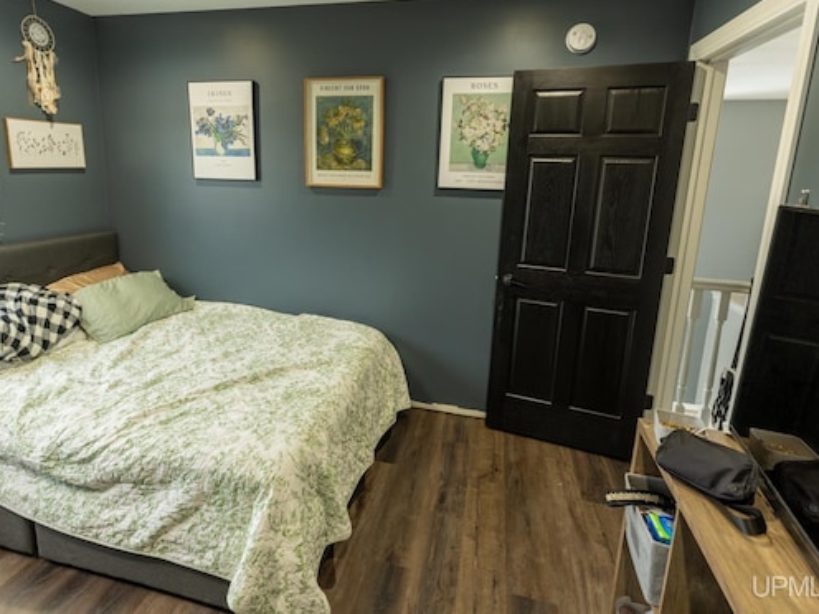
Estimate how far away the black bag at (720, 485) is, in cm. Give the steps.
Endpoints: (658, 443), (766, 529)
Real span ≈ 32.5 cm
Span in the image = √((766 - 658)² + (529 - 443)²) = 138 px
Focal length ≈ 450 px
Depth = focal length × real span / span in the image = 450 × 32.5 / 138 = 106.0 cm
